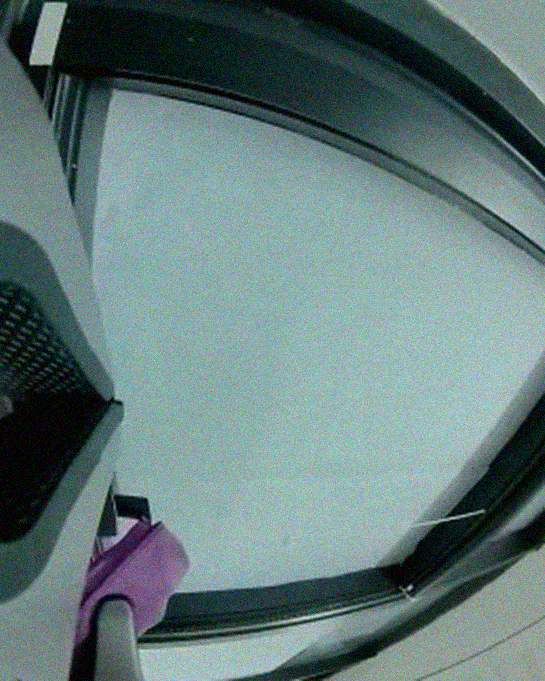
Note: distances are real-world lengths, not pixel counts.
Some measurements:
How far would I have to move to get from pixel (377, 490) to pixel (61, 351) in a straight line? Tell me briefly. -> The distance is about 18.8 inches.
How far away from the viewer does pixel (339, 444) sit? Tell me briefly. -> Its depth is about 14.5 inches.
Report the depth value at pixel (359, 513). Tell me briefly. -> I'd estimate 18.1 inches.
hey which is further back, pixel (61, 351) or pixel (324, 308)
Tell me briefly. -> Pixel (324, 308), I'd say.
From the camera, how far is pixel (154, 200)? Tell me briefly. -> It's 8.2 inches away.
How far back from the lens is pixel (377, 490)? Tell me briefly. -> Maybe 17.2 inches.
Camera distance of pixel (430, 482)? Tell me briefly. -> 18.2 inches, roughly.
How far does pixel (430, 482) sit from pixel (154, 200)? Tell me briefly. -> My estimate is 21.2 inches.
